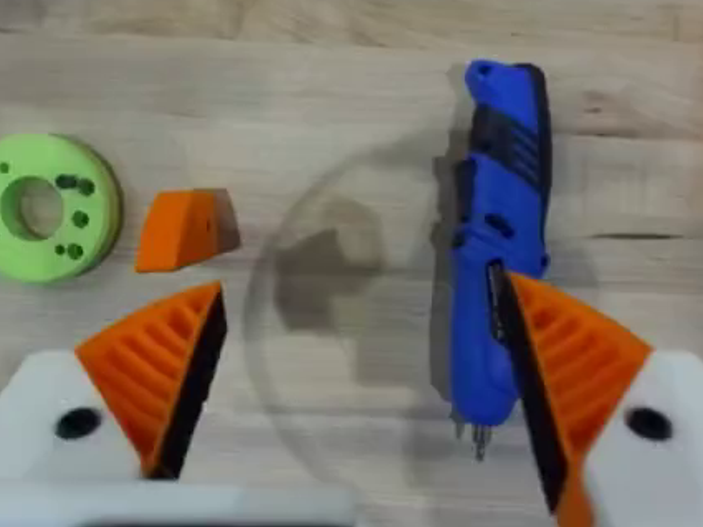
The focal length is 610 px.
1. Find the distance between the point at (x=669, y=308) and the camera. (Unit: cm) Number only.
37.5
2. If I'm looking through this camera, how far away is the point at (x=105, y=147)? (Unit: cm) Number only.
36.8
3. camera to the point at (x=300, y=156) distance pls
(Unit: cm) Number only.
36.8
